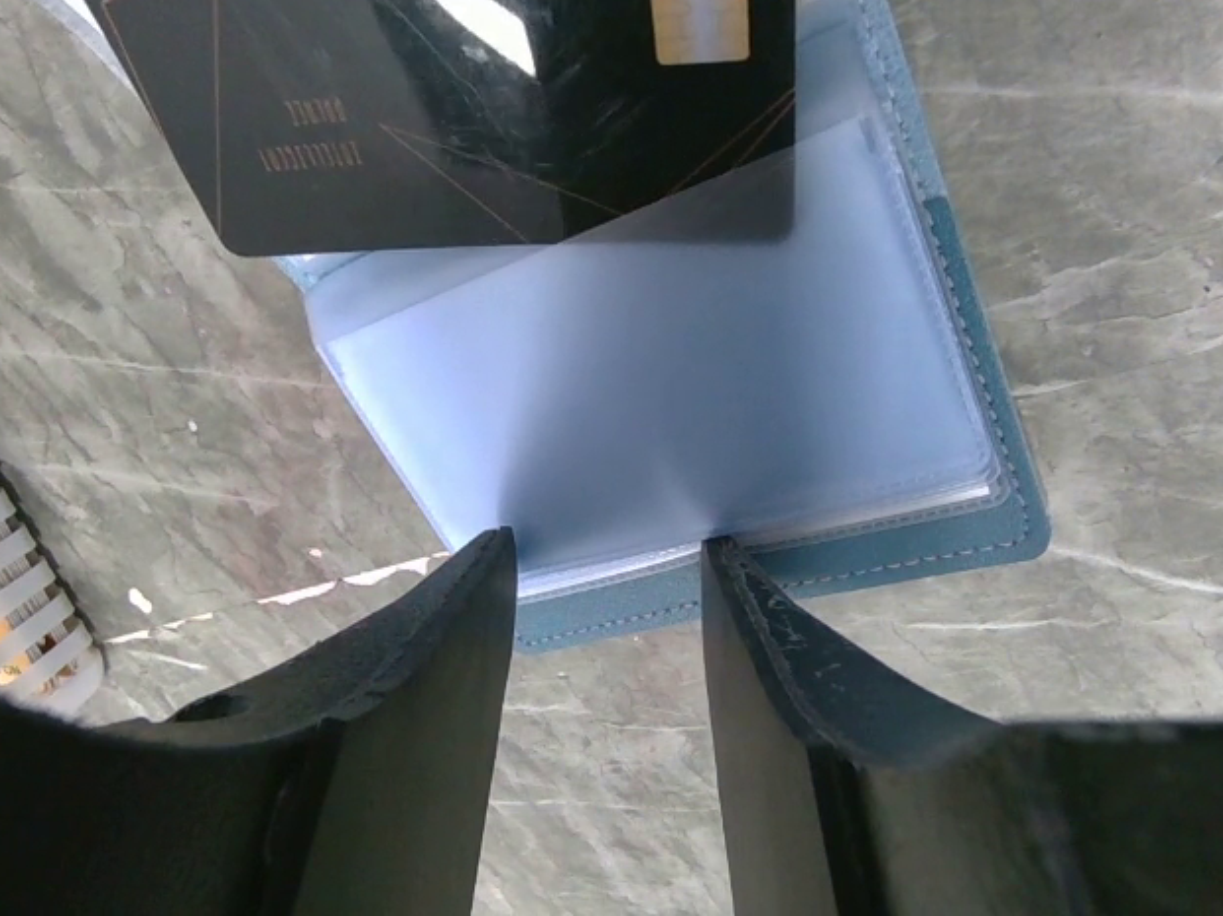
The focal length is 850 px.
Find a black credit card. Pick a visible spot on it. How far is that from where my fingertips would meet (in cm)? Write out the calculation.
Where the fingertips would meet: pixel (606, 548), depth ~ 14.9 cm
Black credit card: pixel (396, 109), depth ~ 10.7 cm
Ahead = object depth - fingertip depth = 10.7 - 14.9 = -4.2 cm
Right of the fingertips ~ -2.5 cm
Down from the fingertips ~ -6.0 cm
Distance = sqrt(ahead**2 + right**2 + down**2) = sqrt((-4.2)**2 + (-2.5)**2 + (-6.0)**2) = 7.7 cm
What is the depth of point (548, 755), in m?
0.19
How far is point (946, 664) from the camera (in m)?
0.15
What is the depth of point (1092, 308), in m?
0.12
